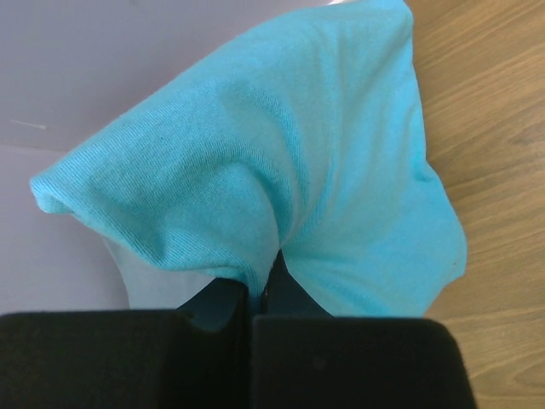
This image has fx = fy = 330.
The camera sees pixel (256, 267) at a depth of 10.9 centimetres.
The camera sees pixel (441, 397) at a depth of 2.8 centimetres.
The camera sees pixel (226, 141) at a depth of 10.6 centimetres.
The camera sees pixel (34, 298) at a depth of 29.8 centimetres.
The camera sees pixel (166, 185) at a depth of 9.5 centimetres.
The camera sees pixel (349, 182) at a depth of 17.5 centimetres.
